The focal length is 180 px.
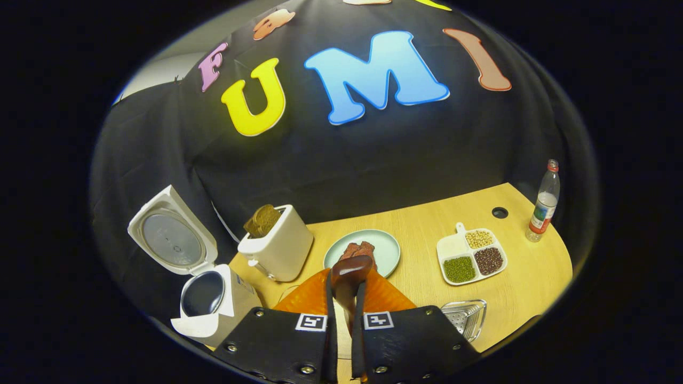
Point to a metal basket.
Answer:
[465,315]

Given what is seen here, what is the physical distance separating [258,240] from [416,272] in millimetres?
396

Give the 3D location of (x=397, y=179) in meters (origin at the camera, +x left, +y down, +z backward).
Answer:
(-0.167, -0.055, -0.502)

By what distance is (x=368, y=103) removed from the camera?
398mm

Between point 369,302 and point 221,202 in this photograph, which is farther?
point 221,202

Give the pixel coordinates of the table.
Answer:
(528,283)

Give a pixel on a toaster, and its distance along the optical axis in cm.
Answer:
(277, 243), 40.9 cm

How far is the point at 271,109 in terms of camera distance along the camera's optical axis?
18.20 inches

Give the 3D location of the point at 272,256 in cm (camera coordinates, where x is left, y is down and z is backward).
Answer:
(17.9, 17.7, -38.7)

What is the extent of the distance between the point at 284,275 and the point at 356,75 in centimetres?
66.2

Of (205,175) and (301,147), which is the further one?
(205,175)

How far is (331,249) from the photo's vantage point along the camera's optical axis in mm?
475

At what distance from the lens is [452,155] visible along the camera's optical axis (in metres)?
0.412

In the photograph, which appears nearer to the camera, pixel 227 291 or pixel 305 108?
pixel 227 291

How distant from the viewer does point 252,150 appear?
55.5 centimetres

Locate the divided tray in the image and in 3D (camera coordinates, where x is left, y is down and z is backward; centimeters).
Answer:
(469, 254), at (-28.6, 15.1, -28.4)

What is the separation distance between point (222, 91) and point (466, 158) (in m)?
0.918

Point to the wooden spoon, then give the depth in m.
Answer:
(350,275), 0.100 m

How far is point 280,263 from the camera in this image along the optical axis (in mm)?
403

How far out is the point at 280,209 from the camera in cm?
52.5

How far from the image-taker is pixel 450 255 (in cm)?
31.5

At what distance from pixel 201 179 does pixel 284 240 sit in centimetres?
70.5

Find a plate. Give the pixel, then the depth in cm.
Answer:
[385,250], 41.8 cm
